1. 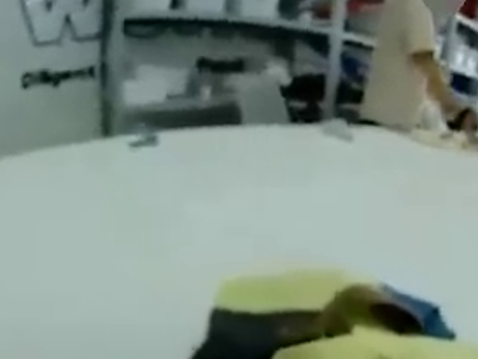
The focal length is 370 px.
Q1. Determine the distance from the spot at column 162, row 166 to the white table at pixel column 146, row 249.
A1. 0.33 m

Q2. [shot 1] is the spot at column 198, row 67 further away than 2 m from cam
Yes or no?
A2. yes

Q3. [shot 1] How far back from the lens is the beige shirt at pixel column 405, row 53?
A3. 1.39 m

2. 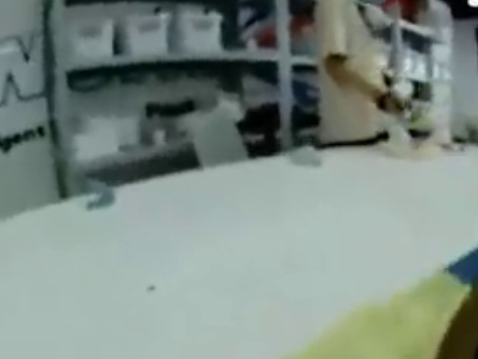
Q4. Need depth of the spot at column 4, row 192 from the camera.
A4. 2.16 m

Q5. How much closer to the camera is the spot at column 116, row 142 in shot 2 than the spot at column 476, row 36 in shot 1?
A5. 1.50 m

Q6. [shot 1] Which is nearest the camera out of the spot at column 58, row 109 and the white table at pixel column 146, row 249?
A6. the white table at pixel column 146, row 249

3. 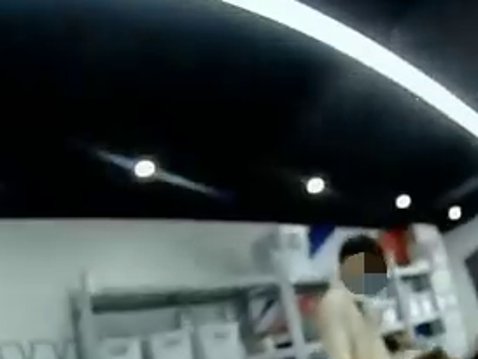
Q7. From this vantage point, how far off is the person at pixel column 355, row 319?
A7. 1.51 m

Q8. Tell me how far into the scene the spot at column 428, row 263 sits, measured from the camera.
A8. 4.19 m

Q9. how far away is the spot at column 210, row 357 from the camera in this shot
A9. 2.19 m

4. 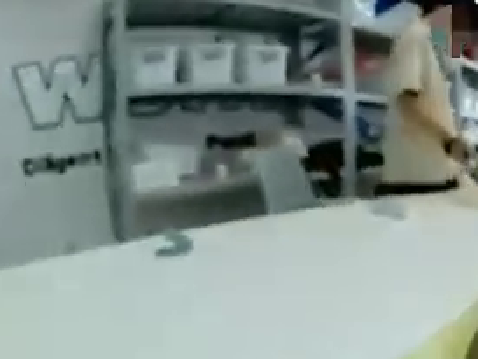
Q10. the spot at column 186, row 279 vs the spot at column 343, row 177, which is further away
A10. the spot at column 343, row 177

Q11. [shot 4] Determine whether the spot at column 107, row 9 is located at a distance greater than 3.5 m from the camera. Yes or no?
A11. no

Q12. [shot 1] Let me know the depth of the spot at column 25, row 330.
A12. 0.28 m

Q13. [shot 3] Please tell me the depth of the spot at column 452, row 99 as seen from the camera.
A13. 2.44 m

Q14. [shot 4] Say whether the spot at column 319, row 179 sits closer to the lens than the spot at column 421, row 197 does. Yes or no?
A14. no

